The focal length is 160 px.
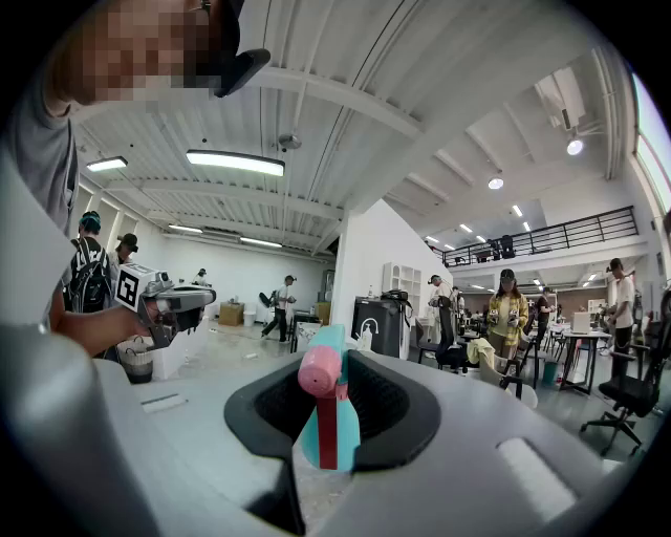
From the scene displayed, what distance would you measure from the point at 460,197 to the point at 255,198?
8.044m

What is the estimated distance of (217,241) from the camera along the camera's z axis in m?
4.318

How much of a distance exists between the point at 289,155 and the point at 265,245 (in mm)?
3808

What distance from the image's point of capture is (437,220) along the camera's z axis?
6.873 meters

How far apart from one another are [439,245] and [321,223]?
8.134m

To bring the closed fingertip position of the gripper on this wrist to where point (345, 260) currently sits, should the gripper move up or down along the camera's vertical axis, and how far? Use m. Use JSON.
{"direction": "up", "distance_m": 0.201}

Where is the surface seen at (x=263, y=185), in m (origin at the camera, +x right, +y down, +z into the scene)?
(-1.144, -1.367, 2.202)

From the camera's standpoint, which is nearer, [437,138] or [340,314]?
[437,138]

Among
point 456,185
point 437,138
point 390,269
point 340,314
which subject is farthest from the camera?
point 456,185

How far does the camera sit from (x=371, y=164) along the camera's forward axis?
1.681 metres

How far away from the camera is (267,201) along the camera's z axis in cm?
236.9

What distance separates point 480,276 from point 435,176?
4.413 meters

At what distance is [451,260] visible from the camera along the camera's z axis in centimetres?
674.0

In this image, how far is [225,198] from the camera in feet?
8.506

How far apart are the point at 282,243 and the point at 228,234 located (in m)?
1.688

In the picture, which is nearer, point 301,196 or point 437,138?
point 437,138

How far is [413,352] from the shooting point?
2906 mm

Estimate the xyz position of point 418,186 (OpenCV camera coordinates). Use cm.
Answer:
(365.6, -374.1, 599.4)

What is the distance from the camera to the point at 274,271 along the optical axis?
498.8cm

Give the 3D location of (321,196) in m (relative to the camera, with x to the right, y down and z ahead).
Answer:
(-0.236, -1.221, 2.438)

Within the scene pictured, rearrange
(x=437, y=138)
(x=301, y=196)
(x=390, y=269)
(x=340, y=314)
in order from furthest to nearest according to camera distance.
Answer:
(x=390, y=269) > (x=301, y=196) > (x=340, y=314) > (x=437, y=138)

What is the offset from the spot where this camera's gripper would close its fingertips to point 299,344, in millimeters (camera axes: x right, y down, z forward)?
(-519, 1009, 2026)

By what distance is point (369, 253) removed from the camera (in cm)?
336.2

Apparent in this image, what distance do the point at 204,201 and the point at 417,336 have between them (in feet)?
15.498

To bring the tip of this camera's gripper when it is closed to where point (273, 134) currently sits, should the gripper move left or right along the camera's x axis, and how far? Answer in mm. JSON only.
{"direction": "left", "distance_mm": 652}

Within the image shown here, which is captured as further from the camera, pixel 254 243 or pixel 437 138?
pixel 254 243

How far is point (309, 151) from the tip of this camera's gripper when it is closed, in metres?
2.035
